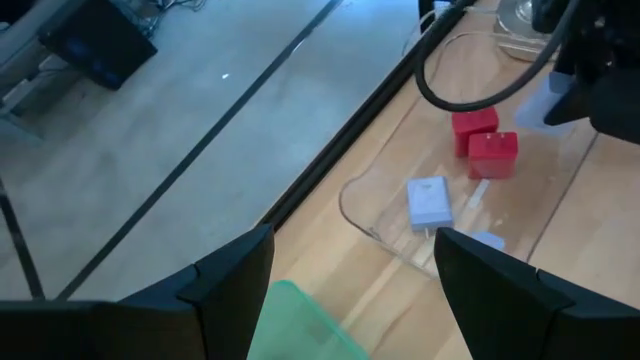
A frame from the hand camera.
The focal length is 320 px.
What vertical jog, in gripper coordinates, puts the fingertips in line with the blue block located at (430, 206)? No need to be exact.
Shift 9 centimeters down.
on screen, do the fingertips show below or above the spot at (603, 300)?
In the 2D image, the fingertips are above the spot at (603, 300).
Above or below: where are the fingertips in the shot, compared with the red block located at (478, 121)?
In the shot, the fingertips are below the red block located at (478, 121).
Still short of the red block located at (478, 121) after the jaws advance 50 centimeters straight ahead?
No
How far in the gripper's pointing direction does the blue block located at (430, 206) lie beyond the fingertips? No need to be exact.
23 centimeters forward.
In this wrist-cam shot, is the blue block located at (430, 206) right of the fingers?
Yes
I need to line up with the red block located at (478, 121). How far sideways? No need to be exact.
16 centimeters right or so.
